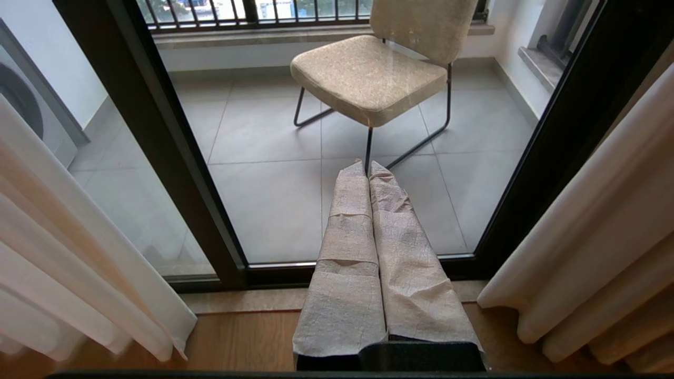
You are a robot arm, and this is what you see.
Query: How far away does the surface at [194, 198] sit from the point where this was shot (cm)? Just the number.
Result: 82.7
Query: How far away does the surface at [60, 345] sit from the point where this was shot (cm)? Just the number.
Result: 98.9
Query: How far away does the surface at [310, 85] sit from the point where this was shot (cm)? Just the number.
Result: 133.9
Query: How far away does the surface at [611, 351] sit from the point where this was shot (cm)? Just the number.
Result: 94.0
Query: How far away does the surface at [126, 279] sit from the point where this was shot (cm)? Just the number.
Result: 75.0
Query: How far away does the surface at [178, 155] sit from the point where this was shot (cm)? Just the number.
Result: 72.8
